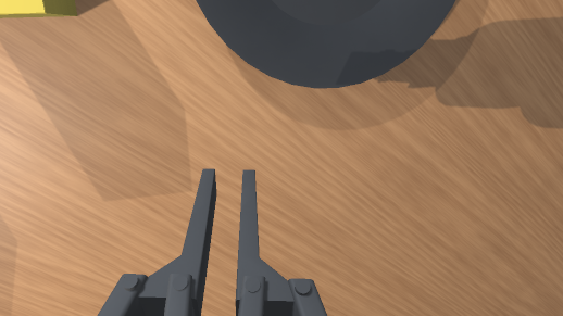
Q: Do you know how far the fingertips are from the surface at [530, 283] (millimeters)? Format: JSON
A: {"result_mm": 415}
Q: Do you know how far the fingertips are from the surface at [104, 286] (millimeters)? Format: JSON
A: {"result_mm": 196}
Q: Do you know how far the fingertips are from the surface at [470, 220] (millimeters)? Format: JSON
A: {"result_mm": 292}
